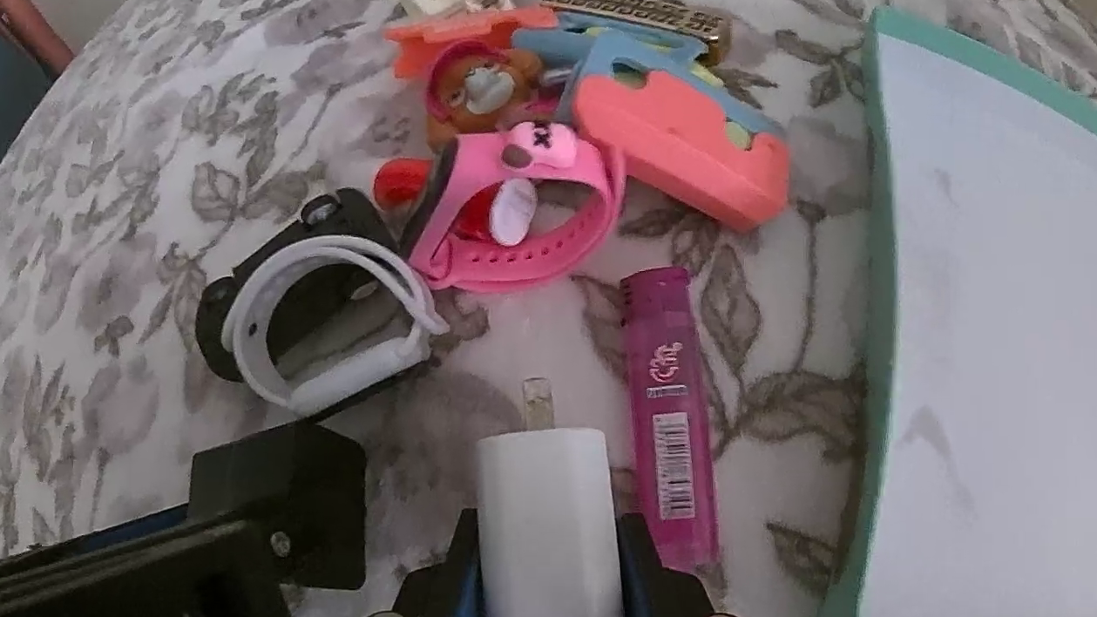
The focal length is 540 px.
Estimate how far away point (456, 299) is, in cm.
16.5
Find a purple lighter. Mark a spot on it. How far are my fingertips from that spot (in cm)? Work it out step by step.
Where the fingertips would meet: at (550, 533), depth ~ 12.9 cm
Purple lighter: at (660, 342), depth ~ 13.9 cm
Forward = object depth - fingertip depth = 13.9 - 12.9 = 1.0 cm
Right of the fingertips ~ 2.9 cm
Down from the fingertips ~ -4.8 cm
Distance = sqrt(forward**2 + right**2 + down**2) = sqrt(1.0**2 + 2.9**2 + (-4.8)**2) = 5.7 cm
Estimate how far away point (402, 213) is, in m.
0.159
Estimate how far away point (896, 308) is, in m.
0.108
